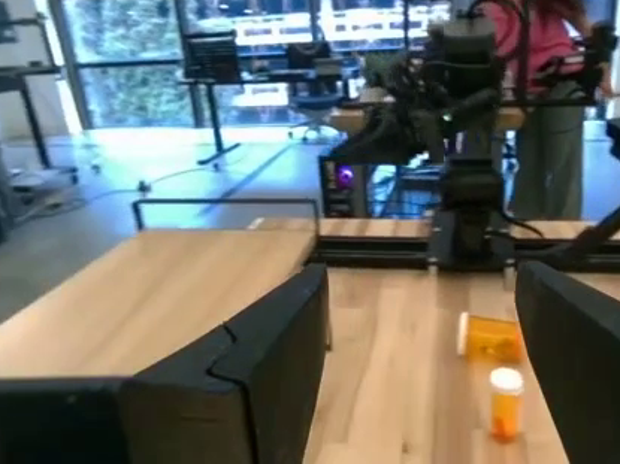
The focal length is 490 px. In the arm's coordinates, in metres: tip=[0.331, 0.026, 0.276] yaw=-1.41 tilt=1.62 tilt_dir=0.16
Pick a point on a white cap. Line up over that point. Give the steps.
White cap: pixel (507, 376)
Where the gripper would land: below the picture
Error right in the picture ~ 0.090 m
Error up in the picture ~ 0.246 m
Picture right, in the arm's axes = (cos(yaw), sin(yaw)) = (cos(-1.41), sin(-1.41)) = (0.160, -0.987)
Picture up, in the arm's axes = (-sin(yaw), cos(yaw)) = (0.987, 0.160)
Move = error right * picture right + error up * picture up = 0.090 * (0.160, -0.987) + 0.246 * (0.987, 0.160) = (0.257, -0.049) m
Target = tip + move = (0.331, 0.026) + (0.257, -0.049) = (0.588, -0.023) m
Distance to move = sqrt(0.257**2 + (-0.049)**2) = 0.262 m
Already lined up (within 0.02 m)? 0.262 >= 0.02, so no
